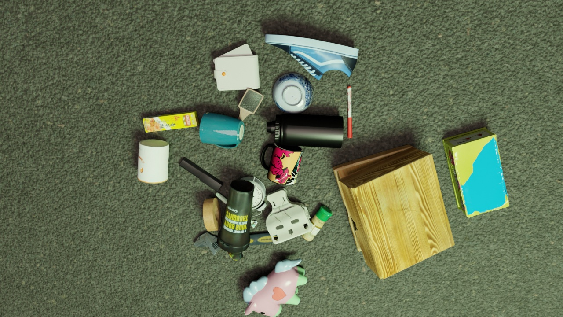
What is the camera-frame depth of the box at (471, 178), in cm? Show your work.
Edge pixels: (468, 131), (486, 212)
Real size parallel to the image plane ≈ 22.5 cm
Size in the image = √((486 - 468)² + (212 - 131)²) = 83 px
Focal length ≈ 400 px
Distance from the camera = focal length × real size / size in the image = 400 × 22.5 / 83 = 108.4 cm
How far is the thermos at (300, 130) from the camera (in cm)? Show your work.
Edge pixels: (266, 128), (343, 132)
Real size parallel to the image plane ≈ 20.6 cm
Size in the image = √((343 - 266)² + (132 - 128)²) = 77 px
Distance from the camera = focal length × real size / size in the image = 400 × 20.6 / 77 = 107.0 cm
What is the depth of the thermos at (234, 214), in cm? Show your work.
Edge pixels: (249, 181), (231, 257)
Real size parallel to the image plane ≈ 21.8 cm
Size in the image = √((249 - 231)² + (257 - 181)²) = 78 px
Distance from the camera = focal length × real size / size in the image = 400 × 21.8 / 78 = 111.8 cm
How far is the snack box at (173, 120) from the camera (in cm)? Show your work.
Edge pixels: (143, 125), (197, 118)
Real size parallel to the image plane ≈ 15.1 cm
Size in the image = √((197 - 143)² + (125 - 118)²) = 54 px
Distance from the camera = focal length × real size / size in the image = 400 × 15.1 / 54 = 111.9 cm
